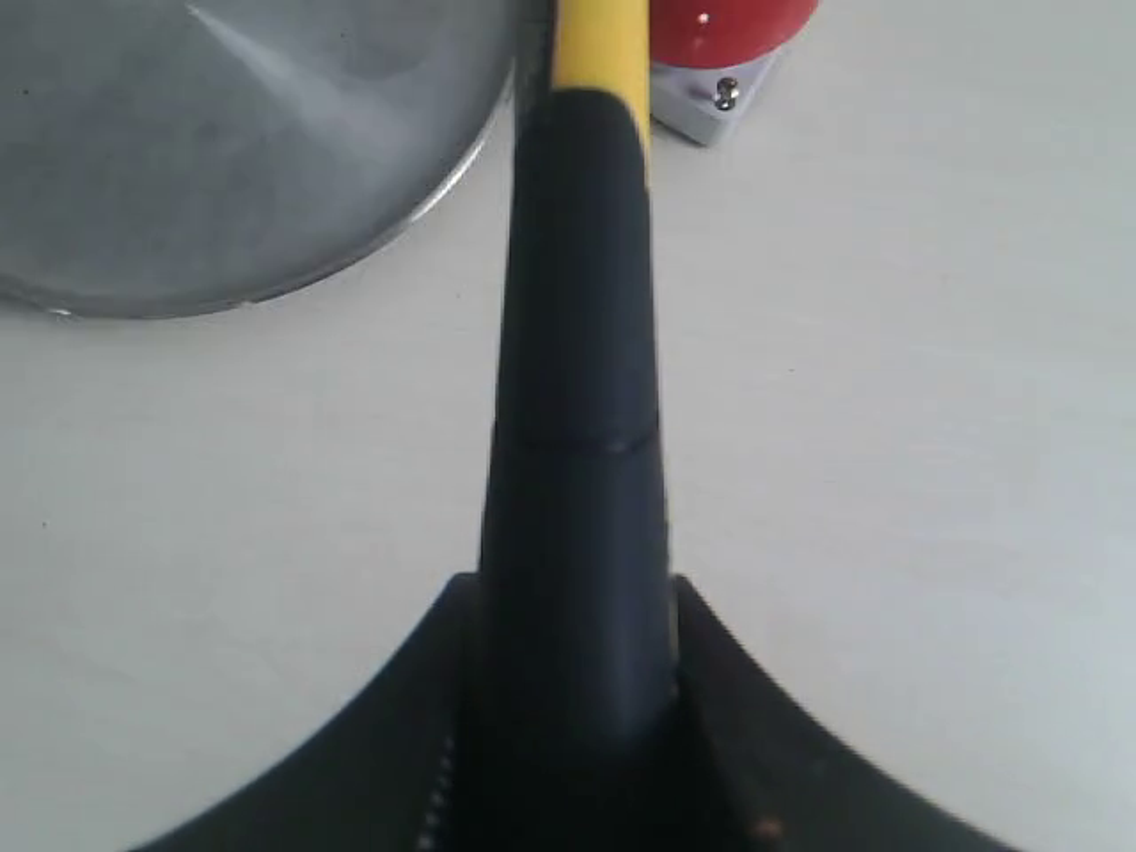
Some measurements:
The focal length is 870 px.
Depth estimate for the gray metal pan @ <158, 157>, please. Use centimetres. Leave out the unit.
32.5
